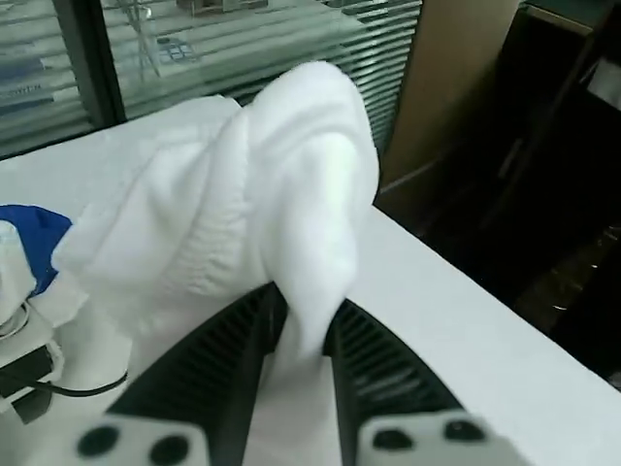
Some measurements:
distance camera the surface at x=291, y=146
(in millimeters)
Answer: The camera is 138 millimeters from the surface at x=291, y=146.
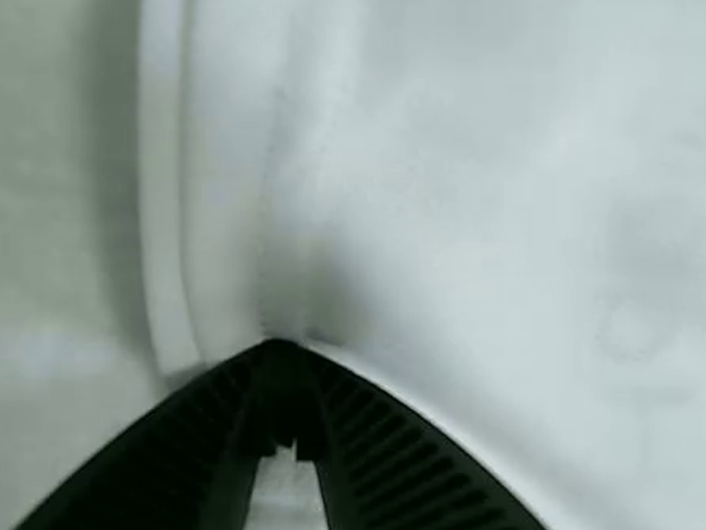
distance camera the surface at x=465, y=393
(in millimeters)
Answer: The camera is 153 millimeters from the surface at x=465, y=393.
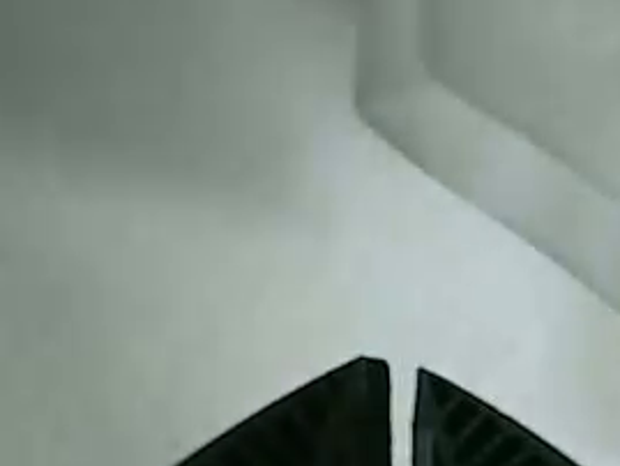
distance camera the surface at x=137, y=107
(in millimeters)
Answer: The camera is 141 millimeters from the surface at x=137, y=107.
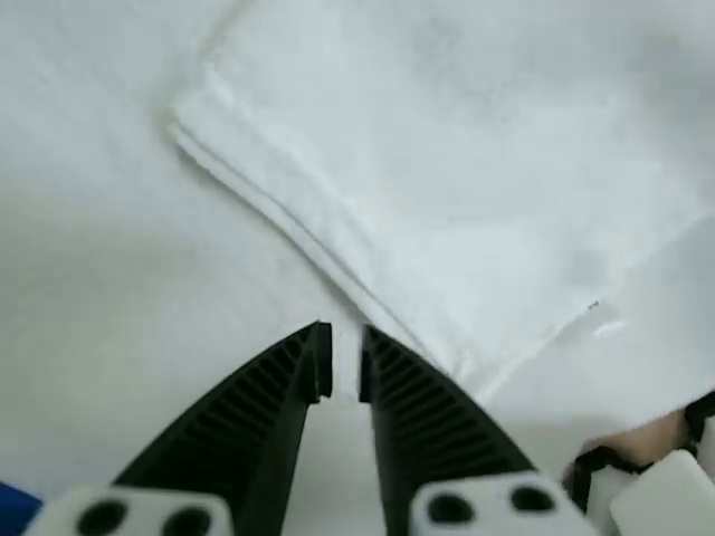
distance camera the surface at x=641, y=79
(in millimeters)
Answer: The camera is 168 millimeters from the surface at x=641, y=79.
